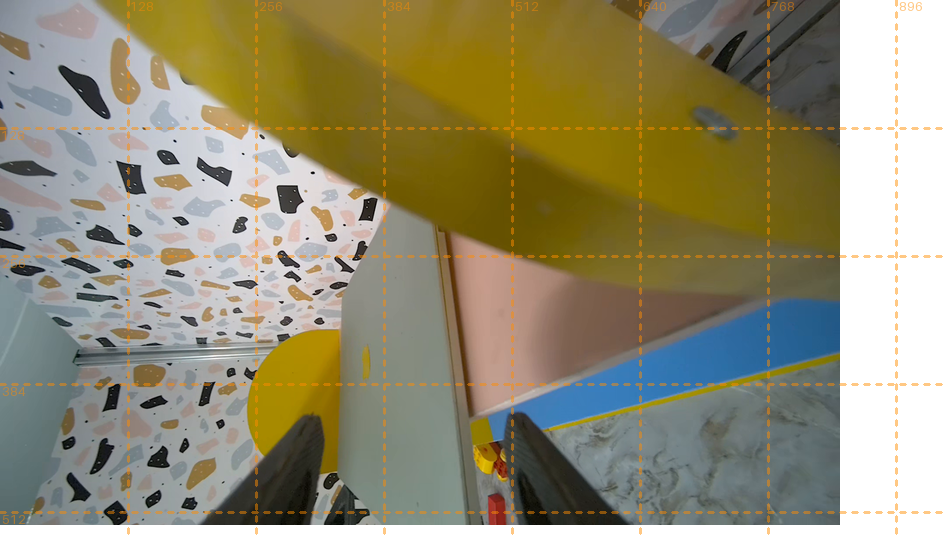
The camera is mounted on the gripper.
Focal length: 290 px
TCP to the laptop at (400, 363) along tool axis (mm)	91
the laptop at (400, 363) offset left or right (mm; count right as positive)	-11
